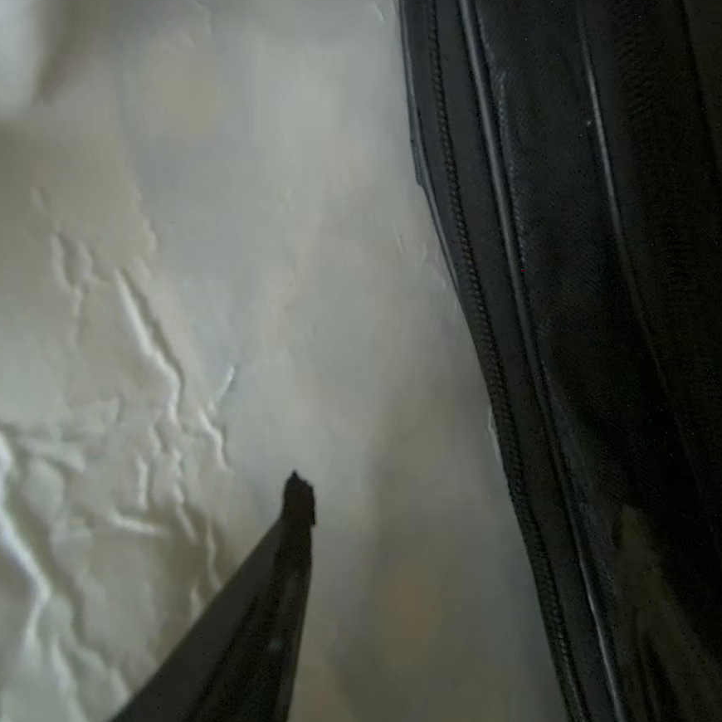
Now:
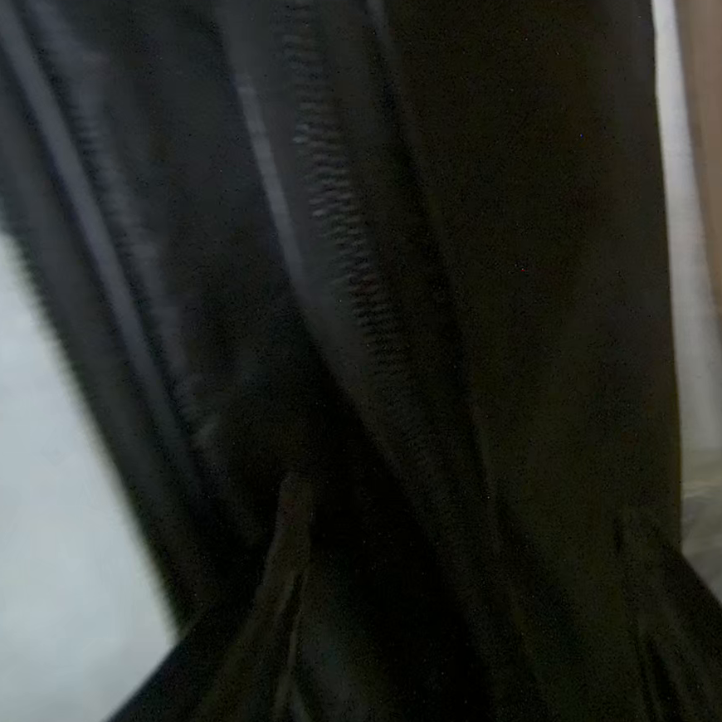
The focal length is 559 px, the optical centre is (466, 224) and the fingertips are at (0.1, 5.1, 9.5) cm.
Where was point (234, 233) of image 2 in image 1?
[571, 189]
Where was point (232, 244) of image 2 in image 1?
[569, 196]
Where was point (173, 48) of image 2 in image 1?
[543, 55]
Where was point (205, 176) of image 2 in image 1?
[556, 147]
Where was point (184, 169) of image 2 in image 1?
[545, 140]
